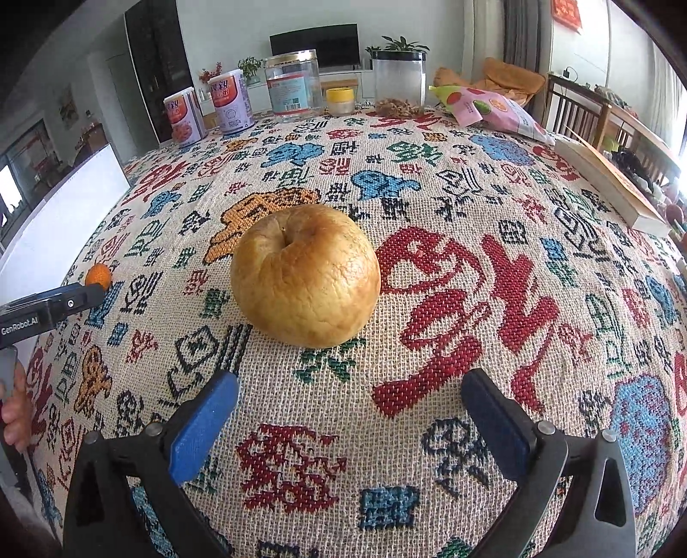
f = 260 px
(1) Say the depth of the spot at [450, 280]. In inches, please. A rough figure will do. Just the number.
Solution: 6
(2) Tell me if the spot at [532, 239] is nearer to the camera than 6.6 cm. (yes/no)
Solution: No
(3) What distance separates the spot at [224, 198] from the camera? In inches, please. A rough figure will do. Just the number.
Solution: 9
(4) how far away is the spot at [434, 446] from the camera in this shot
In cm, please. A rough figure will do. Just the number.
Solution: 9
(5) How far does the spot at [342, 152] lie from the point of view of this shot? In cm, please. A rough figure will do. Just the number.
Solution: 26
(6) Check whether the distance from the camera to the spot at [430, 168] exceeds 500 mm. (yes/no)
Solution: No
